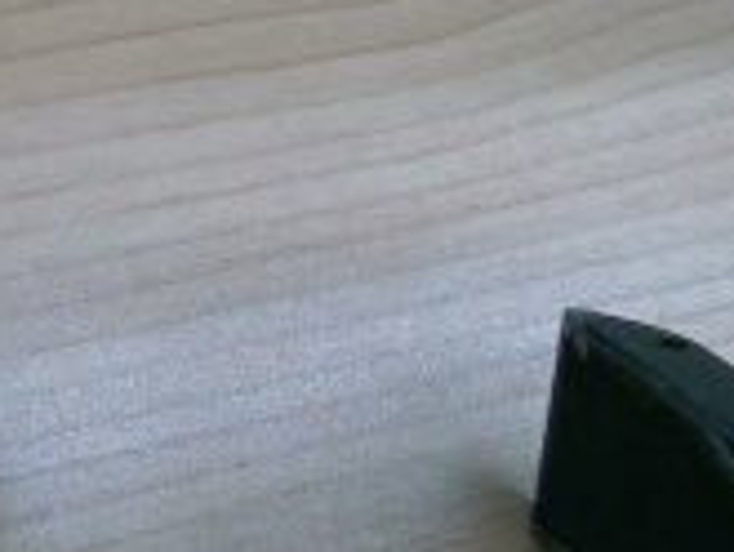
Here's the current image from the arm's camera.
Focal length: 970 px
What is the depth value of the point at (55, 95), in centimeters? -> Roughly 12.8 cm
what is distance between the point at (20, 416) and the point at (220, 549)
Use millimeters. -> Roughly 27 mm
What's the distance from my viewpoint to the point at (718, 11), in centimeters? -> Roughly 16.0 cm
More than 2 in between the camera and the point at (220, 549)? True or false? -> True
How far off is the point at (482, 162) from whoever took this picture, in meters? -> Roughly 0.136 m
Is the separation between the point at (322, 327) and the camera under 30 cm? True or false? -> True
